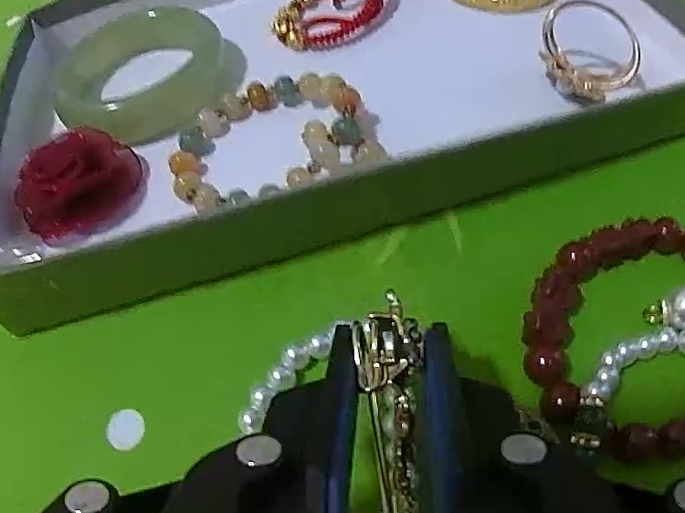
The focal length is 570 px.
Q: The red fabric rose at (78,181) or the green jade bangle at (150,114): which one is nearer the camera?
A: The red fabric rose
